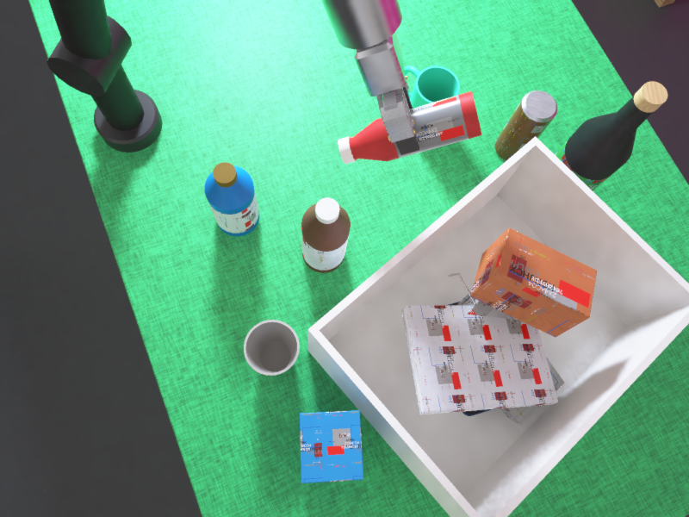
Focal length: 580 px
Query: How far from the spot at column 501, row 386 is the bottle at column 325, row 235?
[A] 29.1 cm [B] 6.9 cm [C] 14.2 cm
Result: A
Query: The book at column 474, row 361 is how far from the camera?
[A] 276.4 cm [B] 141.3 cm [C] 72.3 cm
Result: C
Query: how far away is the cup at column 271, row 347 from the camera in this shot
[A] 144.5 cm [B] 430.9 cm [C] 83.7 cm [D] 249.5 cm
Result: C
